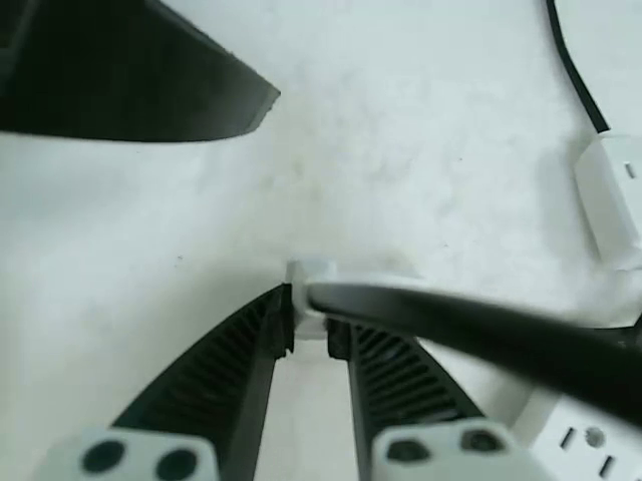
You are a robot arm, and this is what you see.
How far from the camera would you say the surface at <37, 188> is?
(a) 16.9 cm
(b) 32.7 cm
a

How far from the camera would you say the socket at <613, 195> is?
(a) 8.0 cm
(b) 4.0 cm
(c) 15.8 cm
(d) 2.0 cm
c

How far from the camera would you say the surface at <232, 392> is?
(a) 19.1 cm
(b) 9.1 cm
b

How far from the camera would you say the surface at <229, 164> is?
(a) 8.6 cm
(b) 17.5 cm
b

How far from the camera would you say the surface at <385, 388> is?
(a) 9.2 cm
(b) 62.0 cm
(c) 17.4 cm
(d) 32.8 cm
a

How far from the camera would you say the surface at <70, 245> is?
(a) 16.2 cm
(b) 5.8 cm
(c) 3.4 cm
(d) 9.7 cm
a

